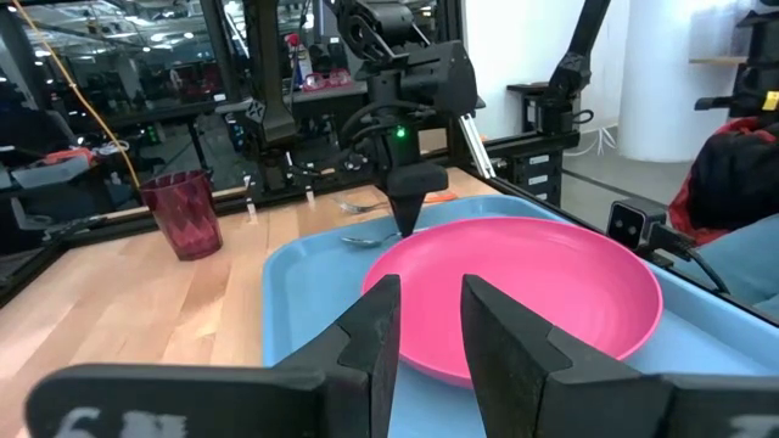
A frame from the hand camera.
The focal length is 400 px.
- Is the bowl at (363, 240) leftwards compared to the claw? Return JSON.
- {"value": true}
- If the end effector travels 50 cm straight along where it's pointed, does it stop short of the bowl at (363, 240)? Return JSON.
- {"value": false}
